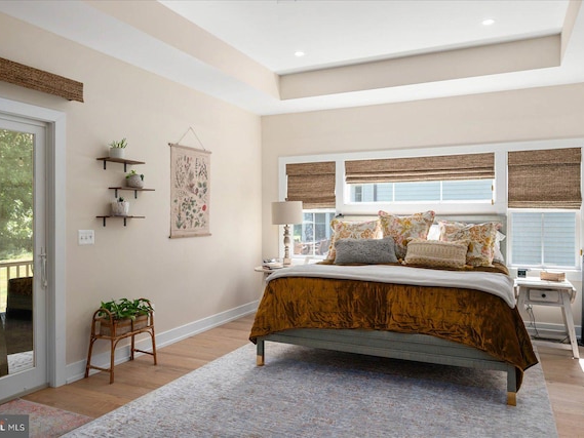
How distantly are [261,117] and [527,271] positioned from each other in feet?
12.0

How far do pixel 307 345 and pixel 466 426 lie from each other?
1325 mm

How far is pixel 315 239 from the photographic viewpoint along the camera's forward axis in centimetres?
595

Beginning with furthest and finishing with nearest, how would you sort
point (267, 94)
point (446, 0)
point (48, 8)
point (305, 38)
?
1. point (267, 94)
2. point (305, 38)
3. point (446, 0)
4. point (48, 8)

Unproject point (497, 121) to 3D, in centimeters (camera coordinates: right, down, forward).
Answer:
(220, -105, 498)

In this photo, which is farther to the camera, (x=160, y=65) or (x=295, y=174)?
(x=295, y=174)

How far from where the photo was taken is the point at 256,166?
606 cm

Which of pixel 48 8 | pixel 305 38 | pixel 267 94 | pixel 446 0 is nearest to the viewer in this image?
pixel 48 8

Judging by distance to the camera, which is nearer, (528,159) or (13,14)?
(13,14)

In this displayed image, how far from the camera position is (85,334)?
11.7ft

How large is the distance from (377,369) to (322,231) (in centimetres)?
250

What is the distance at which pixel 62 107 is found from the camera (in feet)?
11.0

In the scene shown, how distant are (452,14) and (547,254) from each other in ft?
8.74

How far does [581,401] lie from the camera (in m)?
3.08

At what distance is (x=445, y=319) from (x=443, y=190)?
2.46 metres

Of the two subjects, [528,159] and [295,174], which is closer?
[528,159]

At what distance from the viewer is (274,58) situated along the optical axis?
476 cm

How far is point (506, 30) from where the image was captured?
4.09 meters

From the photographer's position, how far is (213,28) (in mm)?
3996

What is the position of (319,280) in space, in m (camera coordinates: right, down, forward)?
(0.22, 0.48, 3.61)

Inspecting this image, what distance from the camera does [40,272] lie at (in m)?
3.27

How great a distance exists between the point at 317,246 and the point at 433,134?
195 cm

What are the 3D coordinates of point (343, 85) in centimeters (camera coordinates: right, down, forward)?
(56, -146, 506)
